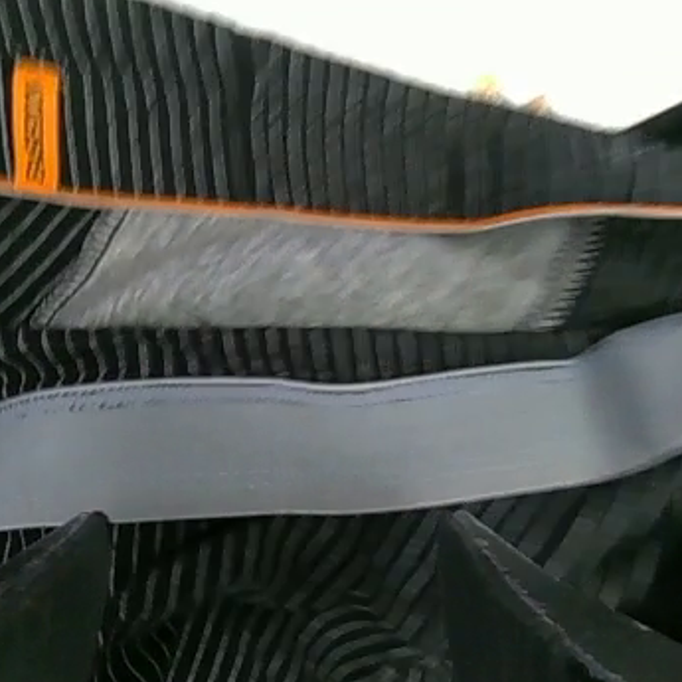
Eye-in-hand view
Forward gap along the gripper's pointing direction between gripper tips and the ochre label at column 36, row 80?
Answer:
Something like 57 millimeters.
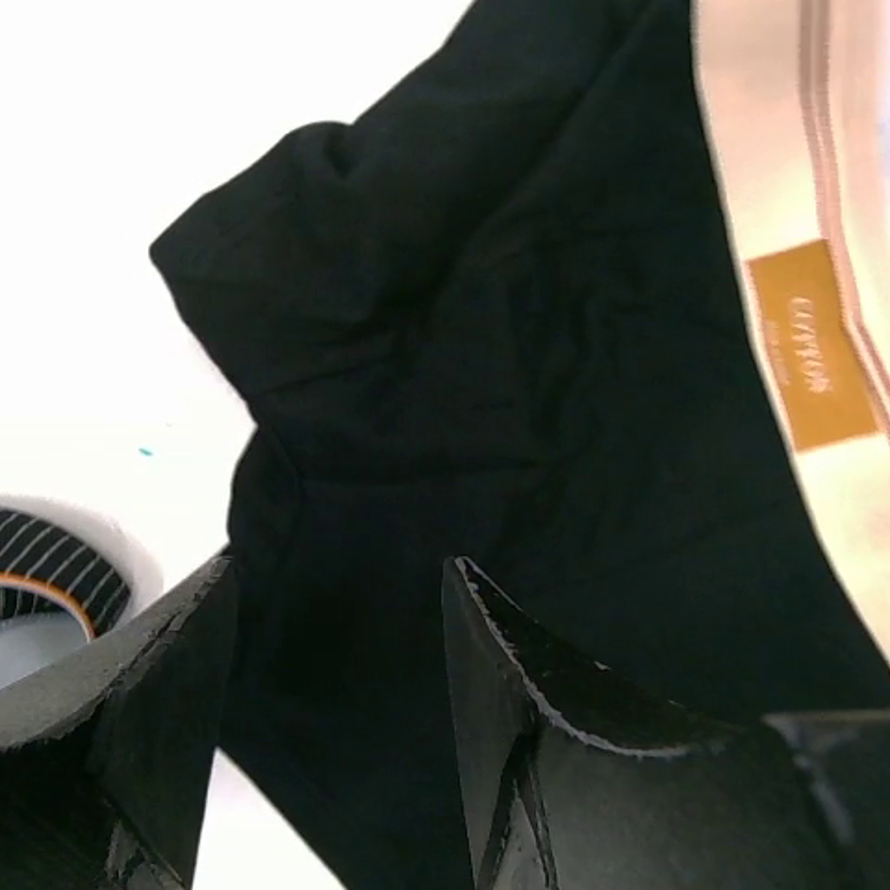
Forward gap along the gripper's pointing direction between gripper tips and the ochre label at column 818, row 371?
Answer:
Something like 73 millimeters.
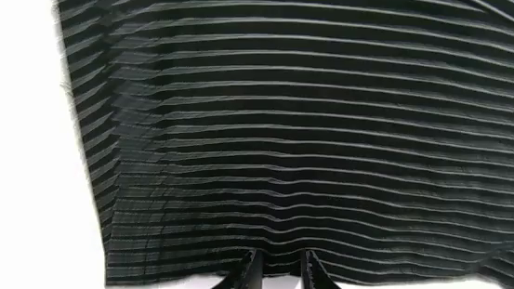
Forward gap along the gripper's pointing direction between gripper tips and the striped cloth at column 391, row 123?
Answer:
Something like 29 millimeters.
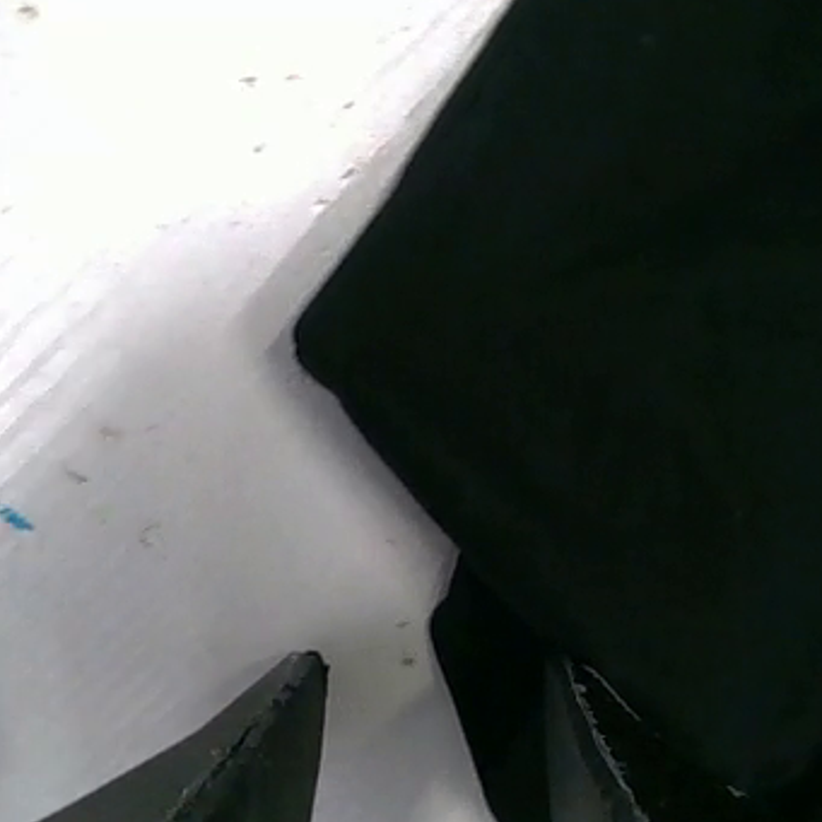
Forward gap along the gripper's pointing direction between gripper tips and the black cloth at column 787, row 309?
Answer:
Something like 45 millimeters.
